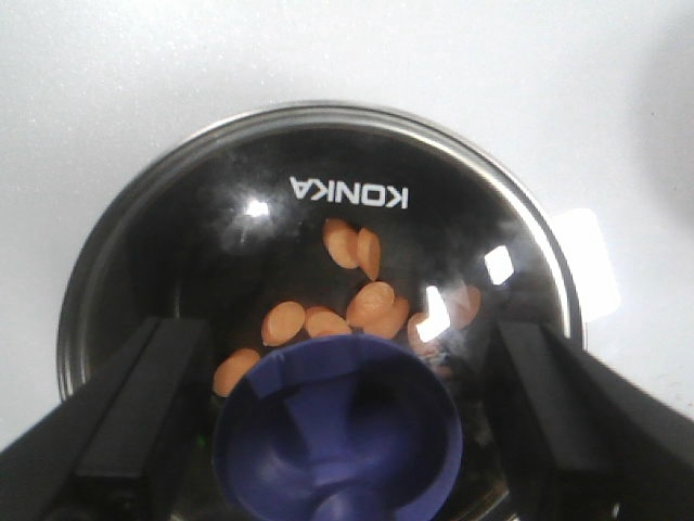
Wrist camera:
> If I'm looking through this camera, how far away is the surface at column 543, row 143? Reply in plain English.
26.2 centimetres, roughly.
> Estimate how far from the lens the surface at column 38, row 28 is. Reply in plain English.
It's roughly 24.2 centimetres from the lens.
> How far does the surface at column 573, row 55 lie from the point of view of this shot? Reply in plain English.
I'd estimate 25.7 centimetres.
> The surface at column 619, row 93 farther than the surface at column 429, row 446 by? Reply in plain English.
Around 12.9 centimetres deeper.
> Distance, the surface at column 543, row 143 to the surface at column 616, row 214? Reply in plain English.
Somewhere around 5.2 centimetres.
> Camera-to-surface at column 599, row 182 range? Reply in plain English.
Around 26.6 centimetres.
